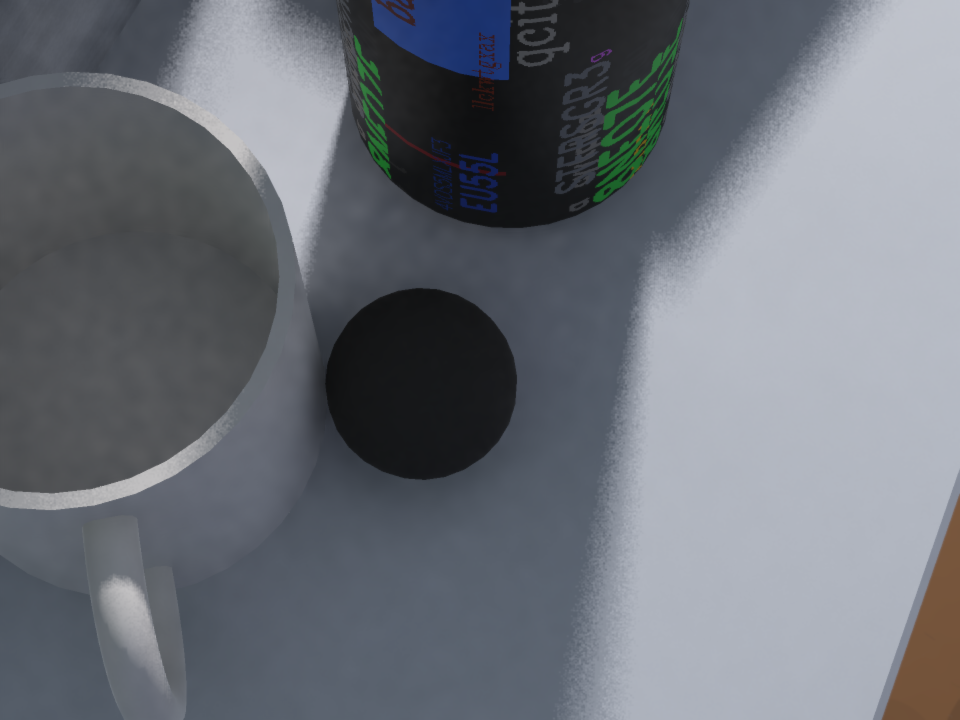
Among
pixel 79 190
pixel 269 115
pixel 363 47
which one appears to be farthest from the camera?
pixel 269 115

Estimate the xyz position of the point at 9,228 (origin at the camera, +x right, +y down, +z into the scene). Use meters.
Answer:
(-0.099, -0.028, 0.409)

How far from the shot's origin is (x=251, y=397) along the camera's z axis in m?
0.34

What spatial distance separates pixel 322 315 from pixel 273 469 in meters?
0.06

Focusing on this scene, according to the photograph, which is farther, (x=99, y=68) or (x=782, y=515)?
(x=99, y=68)

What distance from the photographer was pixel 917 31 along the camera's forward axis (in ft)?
1.48

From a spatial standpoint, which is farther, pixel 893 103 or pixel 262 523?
pixel 893 103

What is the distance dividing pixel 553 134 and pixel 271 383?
80mm

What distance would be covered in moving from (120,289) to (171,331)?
0.050 feet

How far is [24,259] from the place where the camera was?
42.4cm

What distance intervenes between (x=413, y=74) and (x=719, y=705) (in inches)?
5.68

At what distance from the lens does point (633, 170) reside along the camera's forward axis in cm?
43.0

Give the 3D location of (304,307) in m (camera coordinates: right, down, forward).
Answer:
(-0.033, -0.010, 0.369)

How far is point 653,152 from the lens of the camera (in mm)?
442

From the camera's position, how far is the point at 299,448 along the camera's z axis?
1.296 feet

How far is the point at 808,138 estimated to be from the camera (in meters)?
0.44

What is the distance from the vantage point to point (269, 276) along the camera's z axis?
418mm
